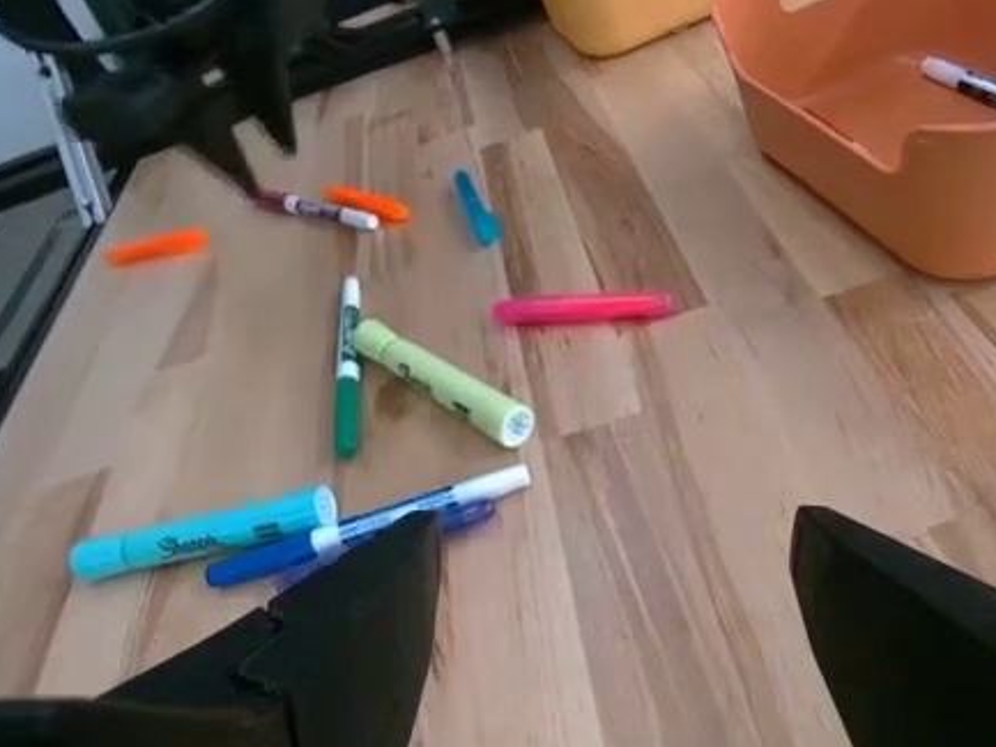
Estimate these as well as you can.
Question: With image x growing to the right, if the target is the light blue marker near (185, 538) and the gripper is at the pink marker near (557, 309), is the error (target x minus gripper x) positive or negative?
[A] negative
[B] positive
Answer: [A] negative

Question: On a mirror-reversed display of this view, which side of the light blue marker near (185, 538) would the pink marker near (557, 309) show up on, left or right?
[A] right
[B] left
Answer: [B] left

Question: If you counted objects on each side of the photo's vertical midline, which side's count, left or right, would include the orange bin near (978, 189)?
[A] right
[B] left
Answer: [A] right

